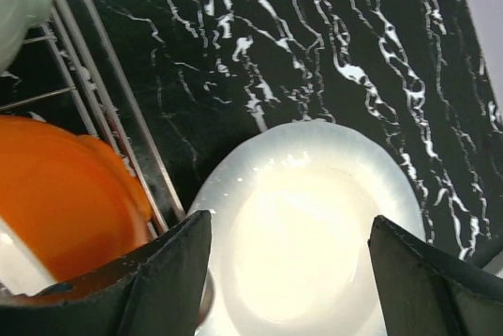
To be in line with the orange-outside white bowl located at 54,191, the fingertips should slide 8.0cm to the left.
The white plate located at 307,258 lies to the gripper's right.
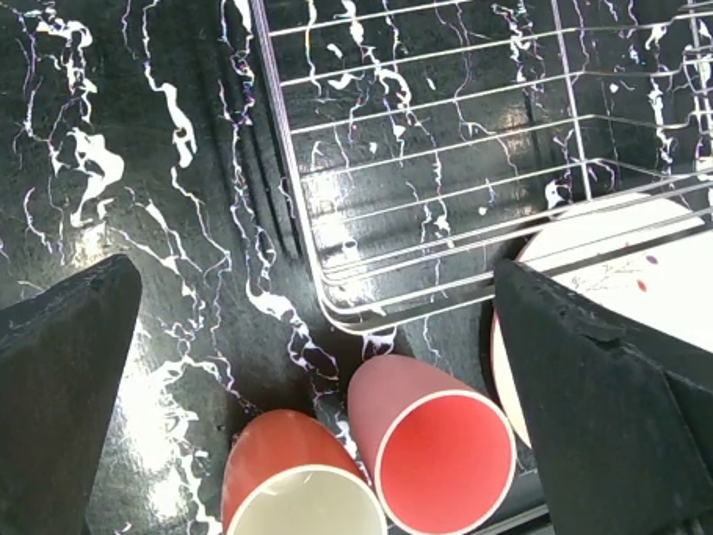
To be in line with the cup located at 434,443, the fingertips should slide 6.7cm to the right.
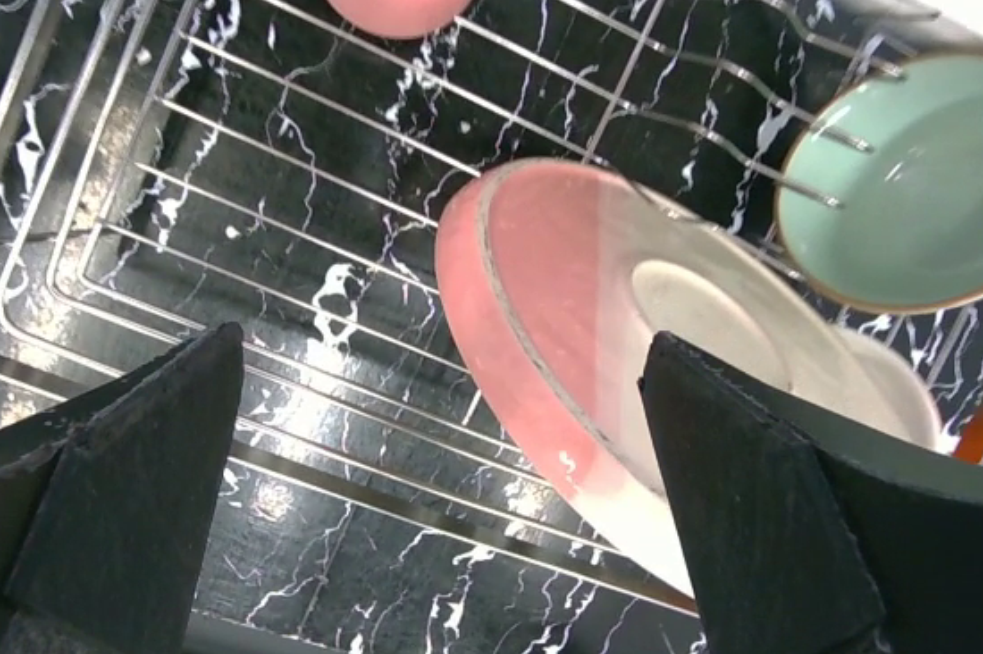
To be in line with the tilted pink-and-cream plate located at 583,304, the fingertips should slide 4.7cm to the right.
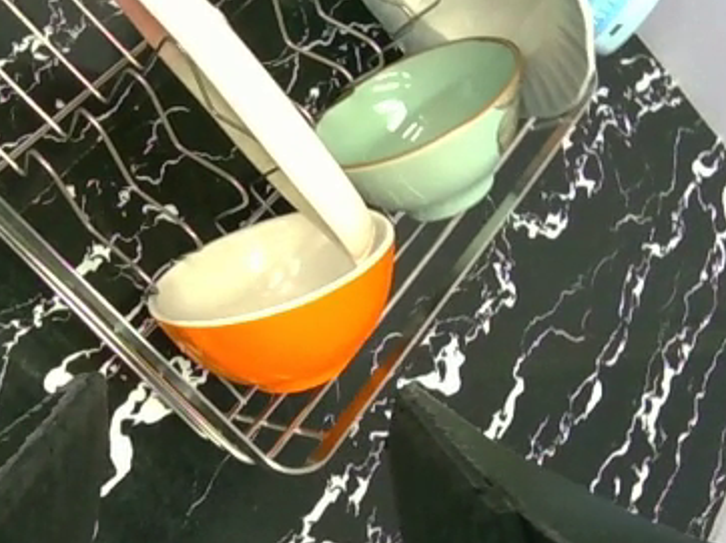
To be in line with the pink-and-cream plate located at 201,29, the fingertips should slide 1.3cm to the left.
